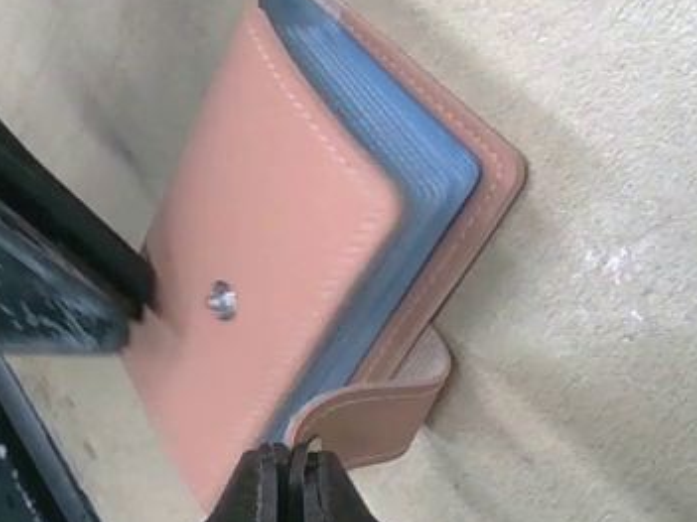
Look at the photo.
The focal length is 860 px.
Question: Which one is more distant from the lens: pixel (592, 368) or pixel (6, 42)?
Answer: Pixel (6, 42)

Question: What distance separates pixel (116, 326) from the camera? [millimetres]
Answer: 193 mm

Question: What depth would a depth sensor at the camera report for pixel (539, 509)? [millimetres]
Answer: 171 mm

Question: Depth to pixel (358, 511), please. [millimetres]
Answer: 105 mm

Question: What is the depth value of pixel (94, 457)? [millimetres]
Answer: 296 mm

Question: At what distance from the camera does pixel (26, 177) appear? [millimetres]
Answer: 195 mm

